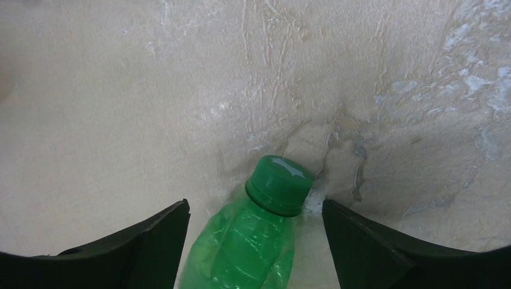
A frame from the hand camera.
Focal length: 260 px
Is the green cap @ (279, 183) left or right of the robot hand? Aligning the TCP with the green cap @ (279, 183) requires a shift to the right.
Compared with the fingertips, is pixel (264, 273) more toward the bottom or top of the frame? Pixel (264, 273) is nearer the bottom of the frame than the fingertips.
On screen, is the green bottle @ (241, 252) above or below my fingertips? In the picture, the green bottle @ (241, 252) is below the fingertips.
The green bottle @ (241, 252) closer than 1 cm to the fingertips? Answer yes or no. no
